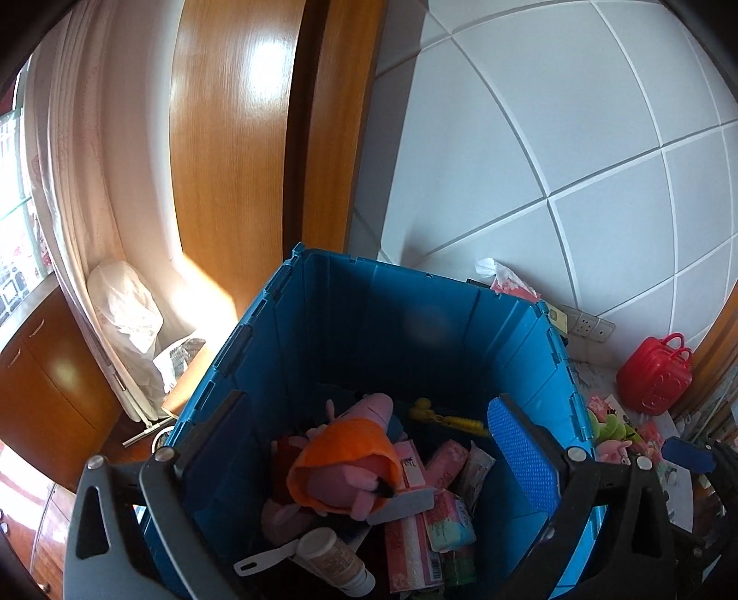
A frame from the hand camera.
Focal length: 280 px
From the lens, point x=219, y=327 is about 30.8 in away.
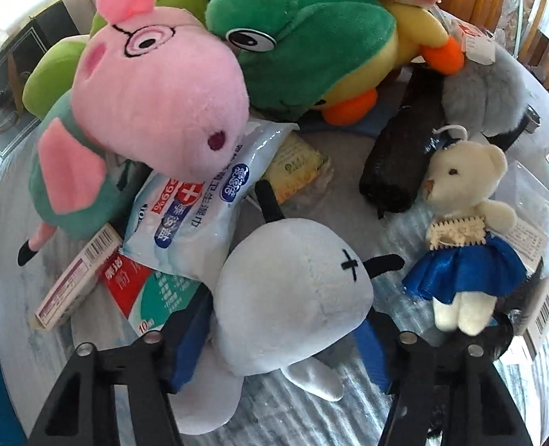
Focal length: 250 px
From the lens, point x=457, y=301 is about 3.9 in away.
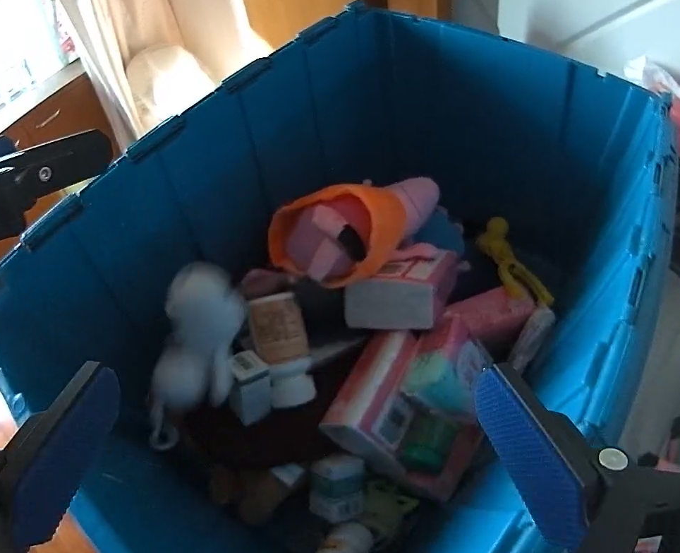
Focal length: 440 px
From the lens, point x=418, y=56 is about 15.6 in away.
